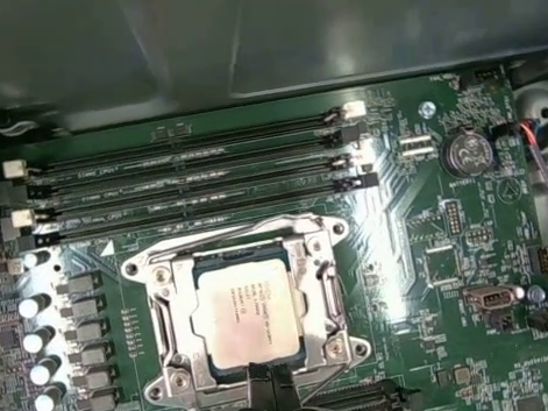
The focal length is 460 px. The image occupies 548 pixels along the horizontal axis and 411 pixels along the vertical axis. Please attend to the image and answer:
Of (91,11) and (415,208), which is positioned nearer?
(91,11)

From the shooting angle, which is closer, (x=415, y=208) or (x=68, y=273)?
(x=68, y=273)

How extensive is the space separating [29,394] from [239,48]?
17.0 cm

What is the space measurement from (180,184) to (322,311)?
8.4cm

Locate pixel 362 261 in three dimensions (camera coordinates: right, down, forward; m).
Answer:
(0.040, 0.025, 0.213)

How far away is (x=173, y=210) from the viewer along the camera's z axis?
0.202 m

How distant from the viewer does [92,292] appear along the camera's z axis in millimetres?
196

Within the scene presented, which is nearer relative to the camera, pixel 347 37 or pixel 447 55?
pixel 347 37

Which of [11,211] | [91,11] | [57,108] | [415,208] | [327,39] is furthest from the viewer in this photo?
[415,208]

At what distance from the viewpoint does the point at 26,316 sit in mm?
186

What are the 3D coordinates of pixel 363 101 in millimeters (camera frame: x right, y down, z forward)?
(41, -48, 215)

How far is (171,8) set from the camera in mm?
108

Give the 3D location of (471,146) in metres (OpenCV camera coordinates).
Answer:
(0.090, -0.027, 0.215)

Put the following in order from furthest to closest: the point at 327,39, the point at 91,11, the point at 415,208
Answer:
the point at 415,208, the point at 327,39, the point at 91,11

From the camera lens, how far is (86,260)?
197 millimetres

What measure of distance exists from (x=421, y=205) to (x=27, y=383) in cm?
19.4

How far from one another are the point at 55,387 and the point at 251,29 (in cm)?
16.9

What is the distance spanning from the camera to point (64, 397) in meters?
0.195

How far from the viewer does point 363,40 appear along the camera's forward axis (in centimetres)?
15.8

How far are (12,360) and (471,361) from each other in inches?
8.17

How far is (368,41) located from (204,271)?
112 millimetres

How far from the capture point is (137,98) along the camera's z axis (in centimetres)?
17.8

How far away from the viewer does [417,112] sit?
0.219 metres
